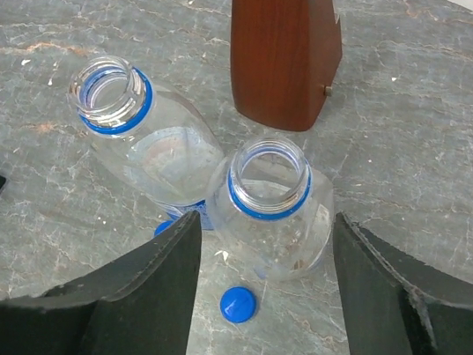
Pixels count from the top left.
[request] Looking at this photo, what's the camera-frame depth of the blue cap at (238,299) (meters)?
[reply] 0.326 m
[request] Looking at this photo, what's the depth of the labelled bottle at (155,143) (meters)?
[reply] 0.169 m
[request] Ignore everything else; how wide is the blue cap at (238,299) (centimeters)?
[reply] 3.0 cm
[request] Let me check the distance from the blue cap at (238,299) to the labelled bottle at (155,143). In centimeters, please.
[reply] 19.9 cm
